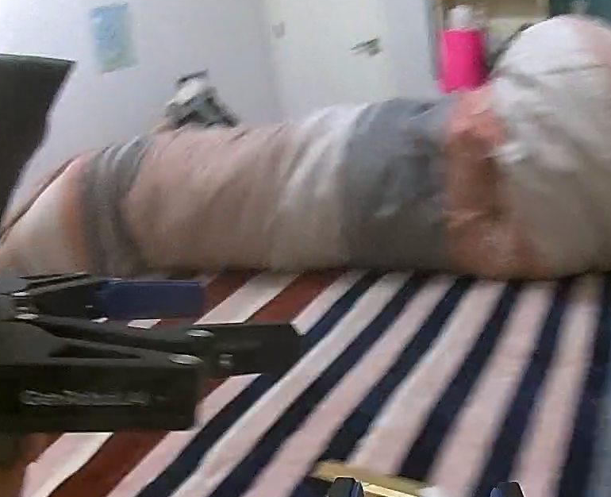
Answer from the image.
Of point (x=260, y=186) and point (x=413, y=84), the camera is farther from point (x=413, y=84).
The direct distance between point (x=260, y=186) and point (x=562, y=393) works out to 510 millimeters.
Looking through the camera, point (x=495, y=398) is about 413 millimeters away.
